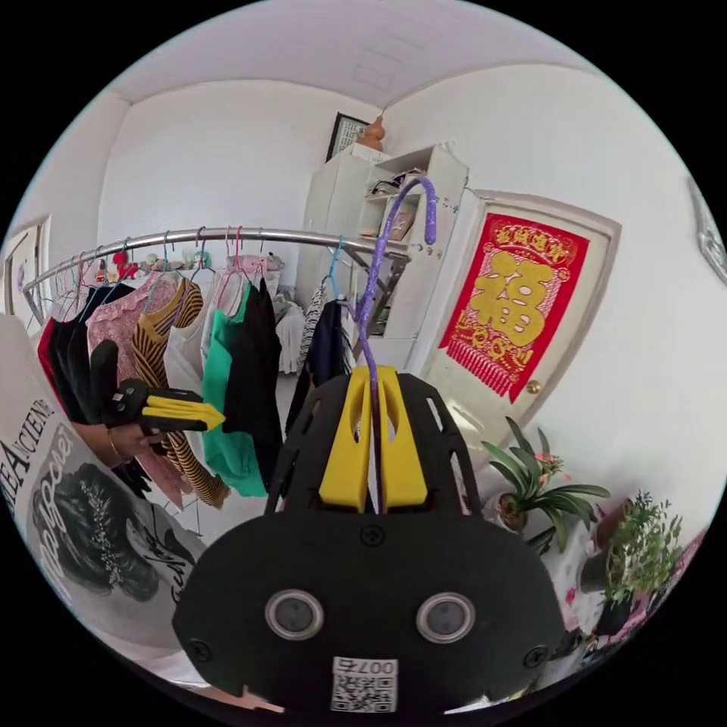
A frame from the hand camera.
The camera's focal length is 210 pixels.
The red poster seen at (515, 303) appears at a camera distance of 100.8 centimeters.
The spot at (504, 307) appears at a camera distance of 106.9 centimeters.
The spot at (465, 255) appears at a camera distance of 119.9 centimeters.
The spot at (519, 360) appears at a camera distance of 103.9 centimeters.
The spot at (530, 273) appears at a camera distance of 89.2 centimeters.
